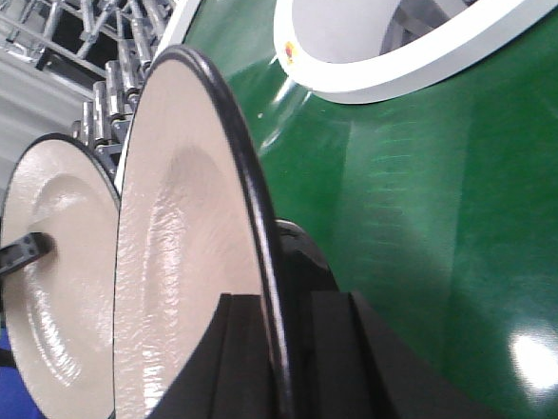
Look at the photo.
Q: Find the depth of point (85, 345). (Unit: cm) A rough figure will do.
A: 39 cm.
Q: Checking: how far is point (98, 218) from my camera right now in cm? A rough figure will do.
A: 38 cm.
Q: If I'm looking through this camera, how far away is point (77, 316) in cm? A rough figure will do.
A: 40 cm.
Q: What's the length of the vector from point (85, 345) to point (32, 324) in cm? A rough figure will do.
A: 7 cm.
